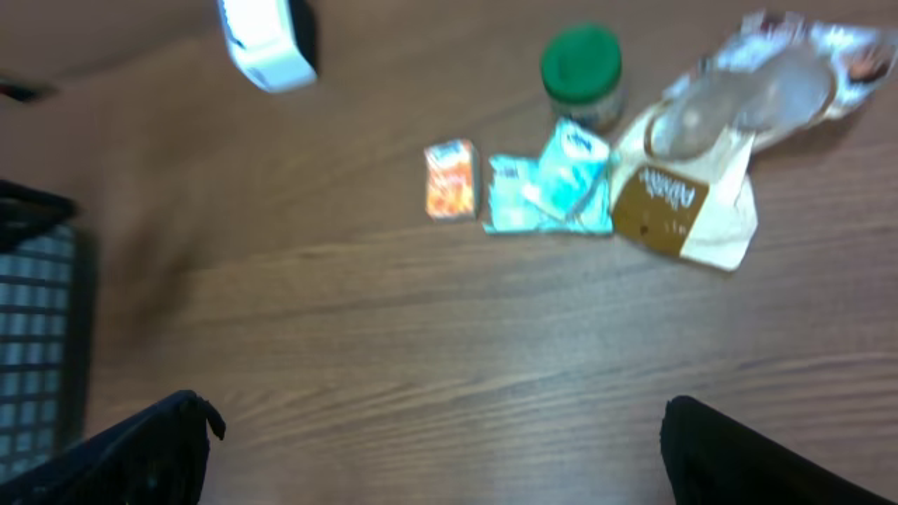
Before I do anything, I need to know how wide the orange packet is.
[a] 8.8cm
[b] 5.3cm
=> b
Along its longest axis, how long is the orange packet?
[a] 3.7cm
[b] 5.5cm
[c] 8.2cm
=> c
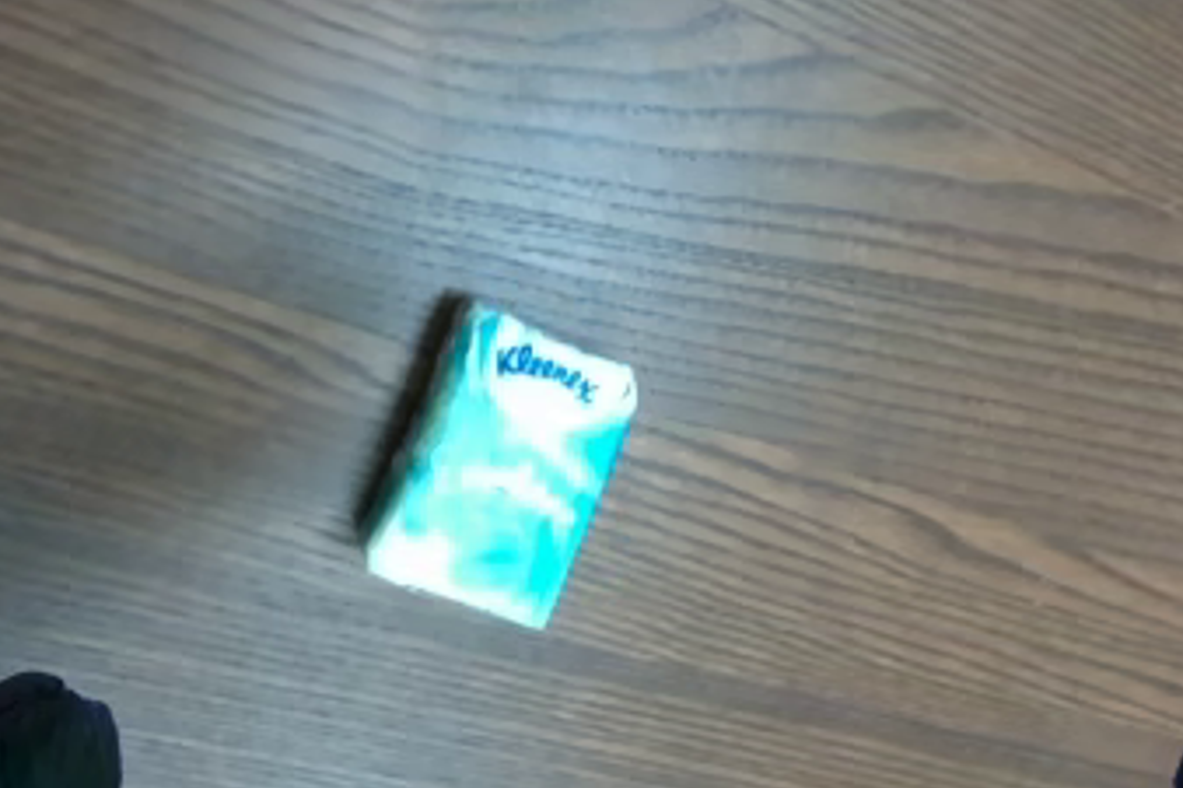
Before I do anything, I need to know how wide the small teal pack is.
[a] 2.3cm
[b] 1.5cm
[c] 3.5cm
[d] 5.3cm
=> d
